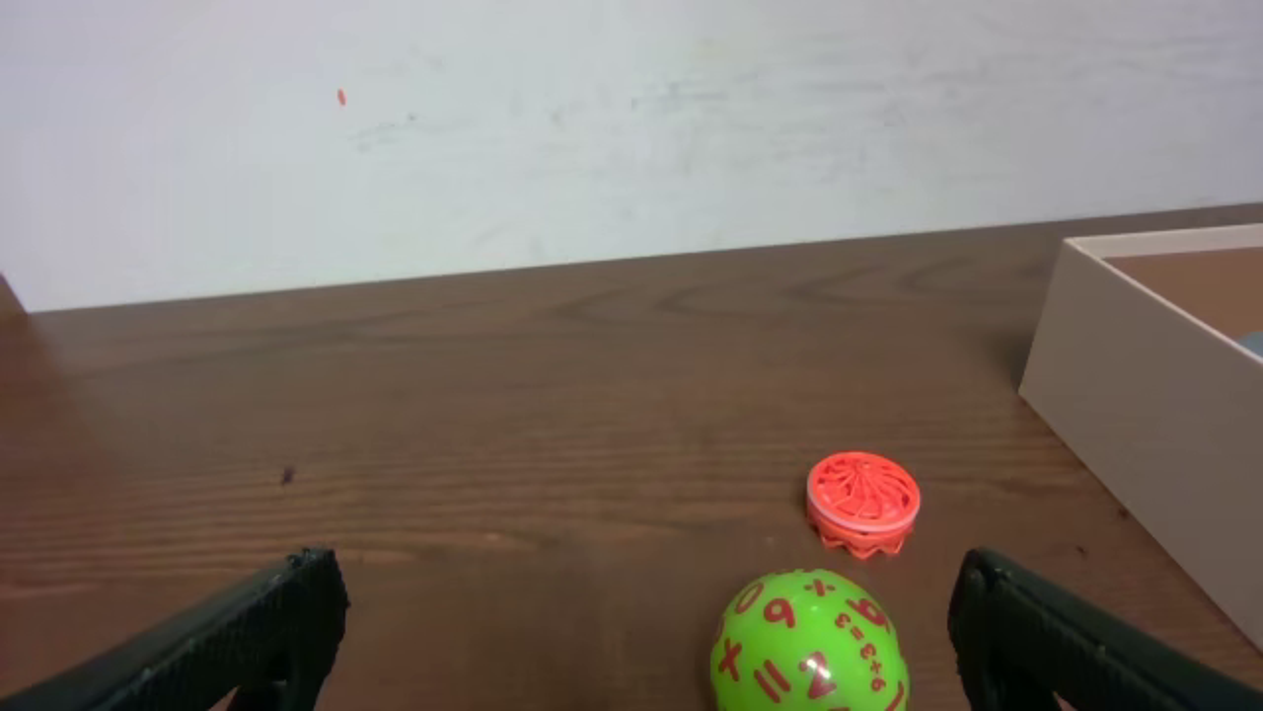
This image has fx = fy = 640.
[request] what is distance of the green ball to the camera
Answer in mm. Digits only.
[reply] 197
[request] Do you know how wide the orange toy is, in mm? Digits only.
[reply] 50
[request] Quick one: depth of the orange toy, in mm? Digits only.
[reply] 304
